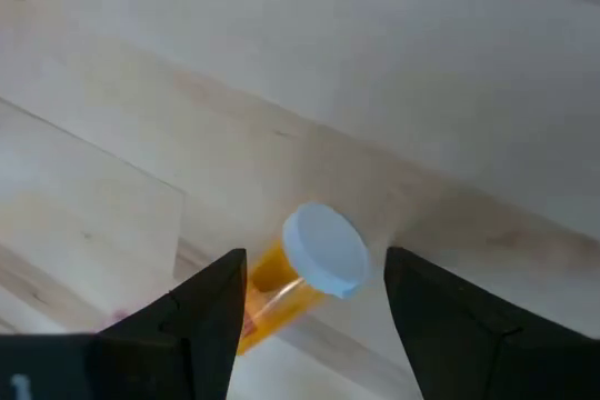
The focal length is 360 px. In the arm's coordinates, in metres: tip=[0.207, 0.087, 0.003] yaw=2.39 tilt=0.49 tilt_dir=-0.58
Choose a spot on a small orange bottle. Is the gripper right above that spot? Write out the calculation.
Small orange bottle: pixel (308, 267)
Where the gripper would land: (319, 264)
Gap right in the picture: about -0.002 m
Gap up in the picture: about 0.002 m
Picture right, in the arm's axes = (cos(yaw), sin(yaw)) = (cos(2.39), sin(2.39)) = (-0.731, 0.683)
Picture up, in the arm's axes = (-sin(yaw), cos(yaw)) = (-0.683, -0.731)
Move = gap right * picture right + gap up * picture up = -0.002 * (-0.731, 0.683) + 0.002 * (-0.683, -0.731) = (0.000, -0.003) m
Goal = tip + move = (0.207, 0.087) + (0.000, -0.003) = (0.207, 0.084) m
Distance to move = sqrt(0.000^2 + (-0.003)^2) = 0.003 m
Lined up (within 0.02 m)? 0.003 < 0.02, so yes
